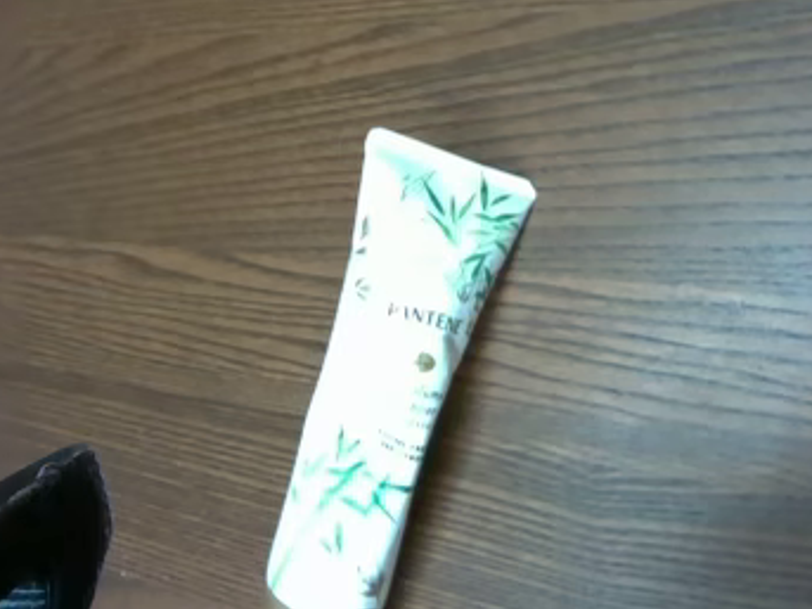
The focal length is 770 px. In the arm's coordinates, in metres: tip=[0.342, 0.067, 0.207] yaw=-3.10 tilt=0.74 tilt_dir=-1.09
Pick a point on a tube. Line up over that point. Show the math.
Tube: at (441, 212)
Where the gripper would land: (680, 420)
Gap right in the image ≈ -0.084 m
Gap up in the image ≈ 0.080 m
Image right, in the arm's axes = (cos(yaw), sin(yaw)) = (cos(-3.10), sin(-3.10)) = (-0.999, -0.042)
Image up, in the arm's axes = (-sin(yaw), cos(yaw)) = (0.042, -0.999)
Move = gap right × image right + gap up × image up = -0.084 × (-0.999, -0.042) + 0.080 × (0.042, -0.999) = (0.087, -0.076) m
New position = tip + move = (0.342, 0.067) + (0.087, -0.076) = (0.429, -0.009) m
Length of the move = √(0.087² + (-0.076)²) = 0.116 m
Lined up to begin with (within 0.02 m)? 0.116 ≥ 0.02, so no
